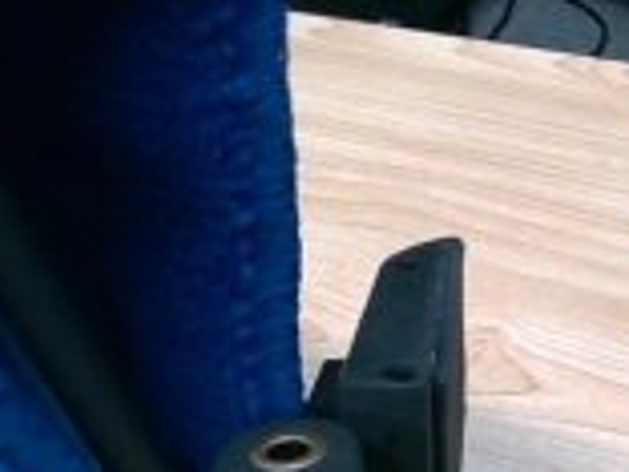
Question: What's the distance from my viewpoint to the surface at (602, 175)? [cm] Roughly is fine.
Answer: Maybe 30 cm.

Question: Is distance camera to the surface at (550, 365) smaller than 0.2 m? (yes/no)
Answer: no

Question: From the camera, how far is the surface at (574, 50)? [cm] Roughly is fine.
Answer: The depth is 156 cm.

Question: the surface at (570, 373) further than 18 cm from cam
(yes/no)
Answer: yes

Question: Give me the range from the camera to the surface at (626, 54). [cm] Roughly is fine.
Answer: I'd estimate 152 cm.

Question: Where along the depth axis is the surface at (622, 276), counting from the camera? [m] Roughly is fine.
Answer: 0.26 m from the camera.

